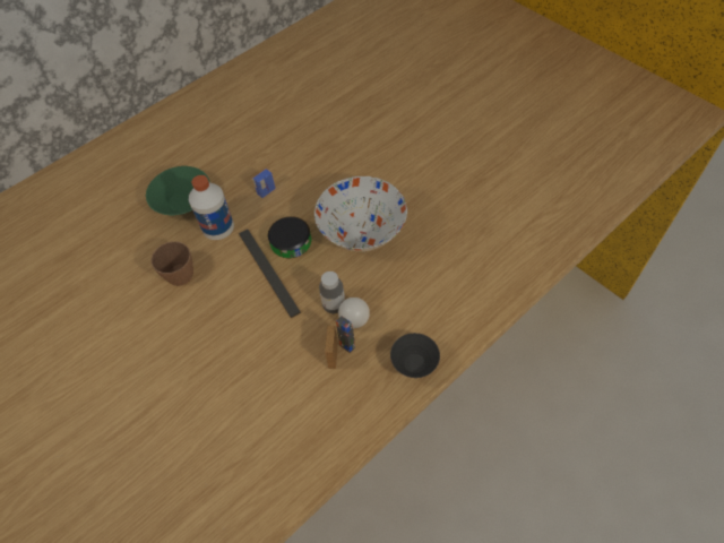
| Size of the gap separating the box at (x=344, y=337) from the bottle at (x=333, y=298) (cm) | 5.9 |
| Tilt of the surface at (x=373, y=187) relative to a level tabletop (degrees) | 61 |
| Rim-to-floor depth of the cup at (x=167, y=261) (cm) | 5.9 |
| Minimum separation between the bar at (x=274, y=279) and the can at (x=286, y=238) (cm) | 1.8 |
